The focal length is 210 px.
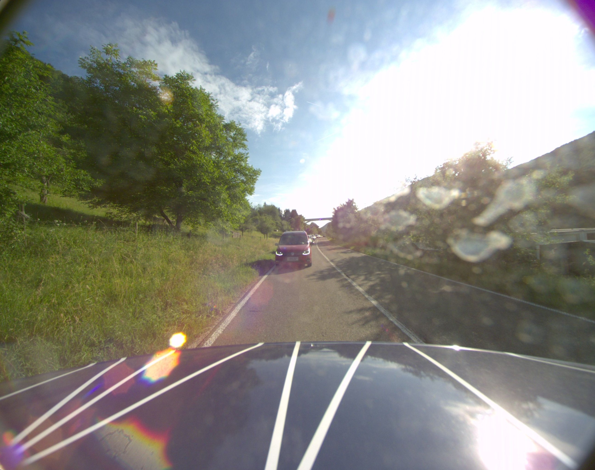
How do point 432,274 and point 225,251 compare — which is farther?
point 225,251

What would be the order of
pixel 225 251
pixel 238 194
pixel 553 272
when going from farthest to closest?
1. pixel 238 194
2. pixel 225 251
3. pixel 553 272

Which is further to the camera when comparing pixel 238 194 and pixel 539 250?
pixel 238 194

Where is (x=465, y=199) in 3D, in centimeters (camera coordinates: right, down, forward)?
(683, -155, 854)

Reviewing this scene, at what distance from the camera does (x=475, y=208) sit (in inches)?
307

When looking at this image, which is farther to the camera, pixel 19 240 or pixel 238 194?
pixel 238 194

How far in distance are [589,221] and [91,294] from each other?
4161 centimetres

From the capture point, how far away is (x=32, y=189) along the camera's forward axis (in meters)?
5.50

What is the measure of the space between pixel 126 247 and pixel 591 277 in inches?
578

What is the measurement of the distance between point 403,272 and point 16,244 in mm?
12210

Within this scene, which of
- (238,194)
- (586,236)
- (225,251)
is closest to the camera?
(225,251)

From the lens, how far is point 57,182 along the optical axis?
513 cm

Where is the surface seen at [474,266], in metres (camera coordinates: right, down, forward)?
(6.66, 1.09, 7.92)

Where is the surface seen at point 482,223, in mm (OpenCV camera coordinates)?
(7045, -540, 7999)

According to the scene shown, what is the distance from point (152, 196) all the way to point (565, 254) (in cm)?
2005

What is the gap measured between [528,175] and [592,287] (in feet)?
14.6

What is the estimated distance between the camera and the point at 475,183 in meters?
8.90

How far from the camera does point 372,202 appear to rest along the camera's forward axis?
34.6 metres

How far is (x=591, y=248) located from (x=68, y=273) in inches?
551

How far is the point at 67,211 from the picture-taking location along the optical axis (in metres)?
14.4

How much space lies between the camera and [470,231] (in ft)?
25.4

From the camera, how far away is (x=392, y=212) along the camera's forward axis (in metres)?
15.2

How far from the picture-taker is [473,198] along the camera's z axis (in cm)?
808
